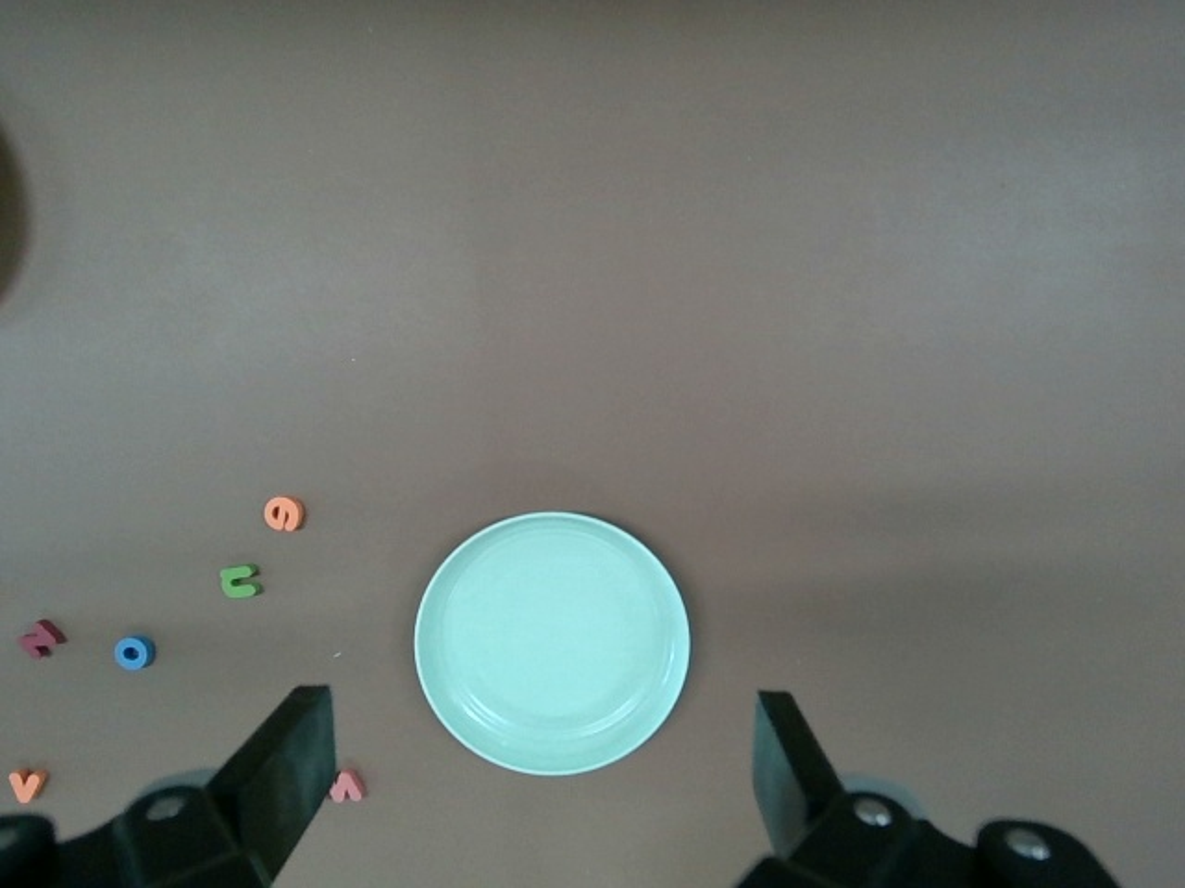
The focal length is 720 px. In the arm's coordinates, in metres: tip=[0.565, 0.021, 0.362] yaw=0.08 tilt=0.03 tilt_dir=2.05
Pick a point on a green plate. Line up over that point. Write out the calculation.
Green plate: pixel (552, 641)
Going straight down, the gripper lands at: (584, 486)
Offset right in the picture ≈ -0.025 m
Offset up in the picture ≈ -0.115 m
Picture right, in the arm's axes = (cos(yaw), sin(yaw)) = (cos(0.08), sin(0.08)) = (0.997, 0.080)
Picture up, in the arm's axes = (-sin(yaw), cos(yaw)) = (-0.080, 0.997)
Move = offset right × picture right + offset up × picture up = -0.025 × (0.997, 0.080) + (-0.115) × (-0.080, 0.997) = (-0.016, -0.117) m
New position = tip + move = (0.565, 0.021) + (-0.016, -0.117) = (0.549, -0.096) m
Length of the move = √((-0.016)² + (-0.117)²) = 0.118 m
Lined up to begin with (within 0.02 m)? 0.118 ≥ 0.02, so no
